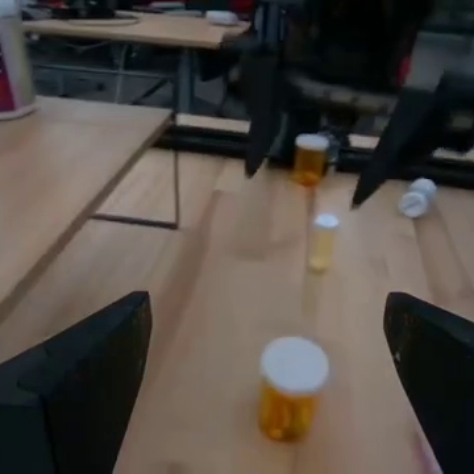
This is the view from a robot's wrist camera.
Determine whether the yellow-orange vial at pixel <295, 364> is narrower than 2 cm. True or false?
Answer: false
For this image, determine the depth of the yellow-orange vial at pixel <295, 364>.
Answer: 28.4 cm
